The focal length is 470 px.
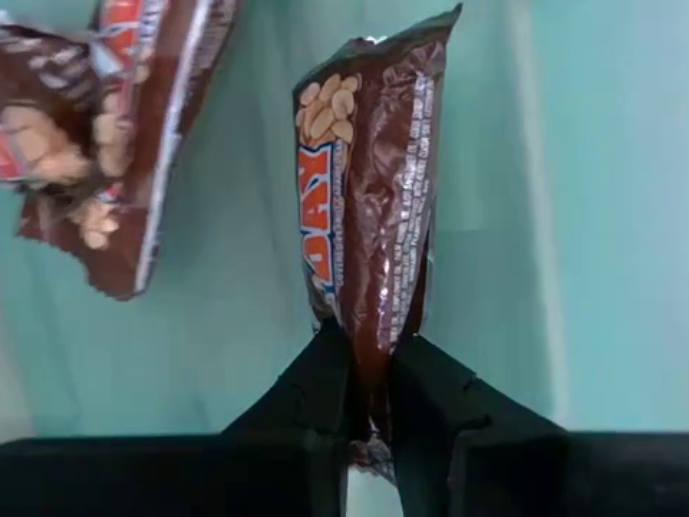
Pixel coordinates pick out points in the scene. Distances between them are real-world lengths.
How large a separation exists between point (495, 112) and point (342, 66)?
4.8cm

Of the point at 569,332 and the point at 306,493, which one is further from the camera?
the point at 569,332

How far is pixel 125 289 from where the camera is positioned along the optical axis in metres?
0.11

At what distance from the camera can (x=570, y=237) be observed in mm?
118

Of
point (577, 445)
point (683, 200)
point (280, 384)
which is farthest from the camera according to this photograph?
point (683, 200)

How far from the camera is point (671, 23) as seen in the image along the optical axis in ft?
0.35

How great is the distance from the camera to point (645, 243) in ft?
0.38

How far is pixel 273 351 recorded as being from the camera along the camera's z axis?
0.14 m

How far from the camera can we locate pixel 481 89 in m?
0.11

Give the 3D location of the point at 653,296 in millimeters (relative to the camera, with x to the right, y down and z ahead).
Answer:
(76, 9, 117)

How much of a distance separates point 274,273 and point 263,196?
22 mm

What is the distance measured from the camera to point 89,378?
0.485ft

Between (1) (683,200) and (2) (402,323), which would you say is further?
(1) (683,200)

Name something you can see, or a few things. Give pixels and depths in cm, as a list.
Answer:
- maroon-brown candy (376, 201): 8.2 cm

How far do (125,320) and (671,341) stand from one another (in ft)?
0.50

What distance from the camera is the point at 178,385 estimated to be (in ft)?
0.47

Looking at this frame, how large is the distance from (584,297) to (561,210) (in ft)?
0.08

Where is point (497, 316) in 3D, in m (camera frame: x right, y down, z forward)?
(0.040, 0.015, 0.124)
